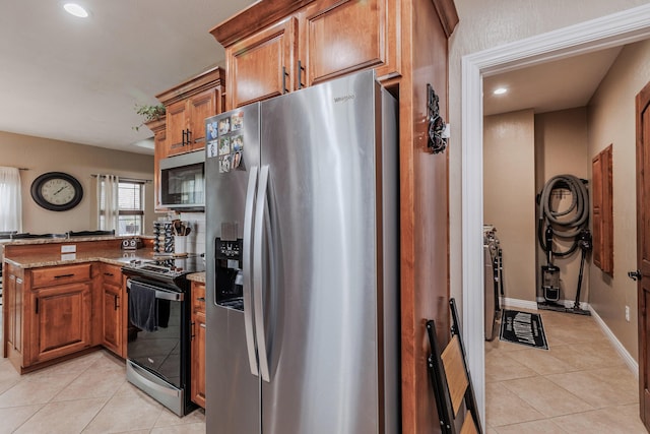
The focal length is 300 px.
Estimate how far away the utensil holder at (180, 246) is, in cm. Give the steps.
Endpoints: (180, 235), (180, 255)
Actual size ≈ 19.9 cm
Apparent size = 255 - 235 = 20 px
Depth = focal length * actual size / apparent size = 300 * 19.9 / 20 = 298.5 cm
